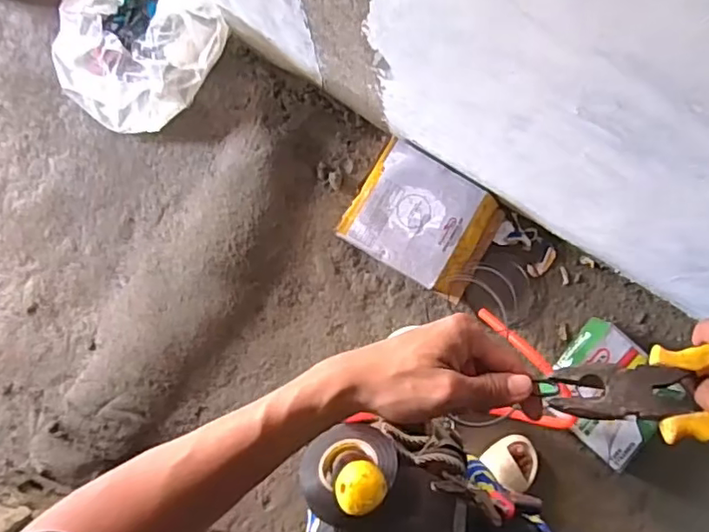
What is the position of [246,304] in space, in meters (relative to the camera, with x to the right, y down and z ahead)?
(-0.234, 0.082, 1.332)

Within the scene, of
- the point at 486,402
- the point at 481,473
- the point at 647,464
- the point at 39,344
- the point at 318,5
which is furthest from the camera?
the point at 39,344

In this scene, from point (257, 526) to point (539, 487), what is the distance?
0.63 meters

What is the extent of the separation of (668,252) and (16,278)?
136.7 cm

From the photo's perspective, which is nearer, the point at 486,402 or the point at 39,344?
the point at 486,402

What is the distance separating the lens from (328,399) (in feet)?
1.20

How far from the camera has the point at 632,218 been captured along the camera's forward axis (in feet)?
3.03

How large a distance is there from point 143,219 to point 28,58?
1.472 feet

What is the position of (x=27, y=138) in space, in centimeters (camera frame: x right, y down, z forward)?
(-72.6, -29.1, 137.6)

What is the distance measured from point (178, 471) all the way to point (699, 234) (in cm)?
78.6

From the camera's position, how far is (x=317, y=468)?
1.444 feet

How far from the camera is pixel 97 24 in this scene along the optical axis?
120.1cm

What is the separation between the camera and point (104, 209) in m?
1.38

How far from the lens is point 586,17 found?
502mm

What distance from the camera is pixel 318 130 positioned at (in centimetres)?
132.0

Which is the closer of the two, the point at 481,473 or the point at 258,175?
the point at 481,473

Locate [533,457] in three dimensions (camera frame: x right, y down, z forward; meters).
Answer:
(0.402, 0.423, 1.283)

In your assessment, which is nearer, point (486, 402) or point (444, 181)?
point (486, 402)

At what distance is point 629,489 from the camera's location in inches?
49.78

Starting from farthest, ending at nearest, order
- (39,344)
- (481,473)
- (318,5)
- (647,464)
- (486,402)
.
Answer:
(39,344) → (647,464) → (318,5) → (481,473) → (486,402)

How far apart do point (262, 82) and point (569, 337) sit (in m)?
0.92

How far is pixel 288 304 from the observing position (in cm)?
135.0

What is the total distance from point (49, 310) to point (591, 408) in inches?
51.64
